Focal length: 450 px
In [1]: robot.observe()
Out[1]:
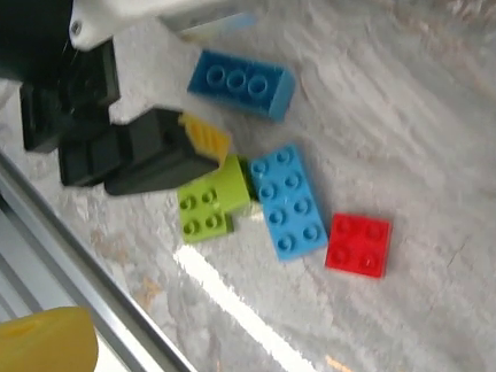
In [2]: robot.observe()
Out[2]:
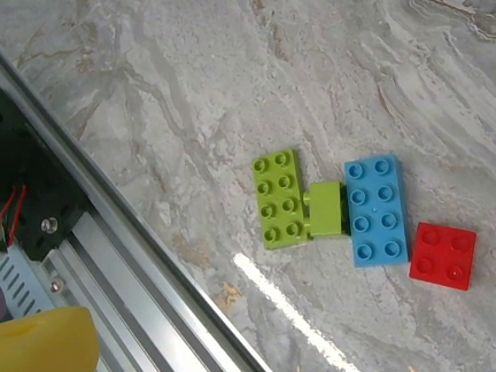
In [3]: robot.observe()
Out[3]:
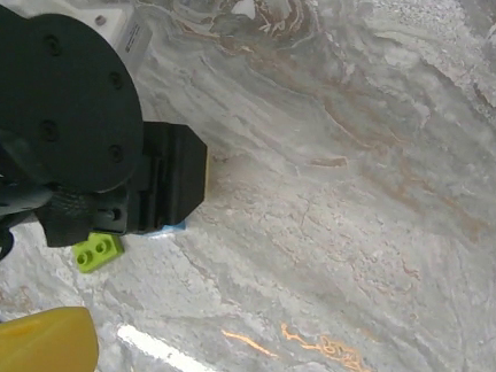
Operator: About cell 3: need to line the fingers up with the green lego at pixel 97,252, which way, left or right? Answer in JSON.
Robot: {"value": "left"}
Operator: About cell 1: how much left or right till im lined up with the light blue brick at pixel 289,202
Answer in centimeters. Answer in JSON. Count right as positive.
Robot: {"right_cm": -1.2}
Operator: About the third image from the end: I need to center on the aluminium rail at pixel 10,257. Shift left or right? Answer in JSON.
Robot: {"value": "left"}
